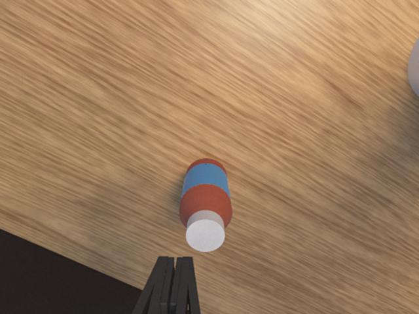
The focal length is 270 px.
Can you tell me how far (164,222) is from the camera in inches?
12.95

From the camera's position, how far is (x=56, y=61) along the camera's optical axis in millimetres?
263

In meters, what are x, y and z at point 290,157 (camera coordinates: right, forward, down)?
(0.090, 0.300, 0.001)

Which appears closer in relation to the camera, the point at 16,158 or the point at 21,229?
the point at 16,158

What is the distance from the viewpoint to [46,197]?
0.317m

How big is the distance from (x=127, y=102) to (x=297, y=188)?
8.25 inches

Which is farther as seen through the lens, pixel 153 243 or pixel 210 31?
pixel 153 243

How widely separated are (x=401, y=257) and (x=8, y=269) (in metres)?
0.759

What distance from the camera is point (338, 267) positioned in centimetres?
35.5

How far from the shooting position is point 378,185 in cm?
31.2

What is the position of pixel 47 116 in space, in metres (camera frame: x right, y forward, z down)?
(-0.168, 0.282, -0.042)

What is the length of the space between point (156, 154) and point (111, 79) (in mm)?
88

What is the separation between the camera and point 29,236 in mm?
335

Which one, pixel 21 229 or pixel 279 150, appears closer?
pixel 279 150

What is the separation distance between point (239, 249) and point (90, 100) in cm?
24.5

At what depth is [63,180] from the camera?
309 mm

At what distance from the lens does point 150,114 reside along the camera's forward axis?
0.282 meters

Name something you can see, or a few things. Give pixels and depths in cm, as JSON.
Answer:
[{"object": "bottle", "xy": [205, 205], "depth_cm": 22.1}]
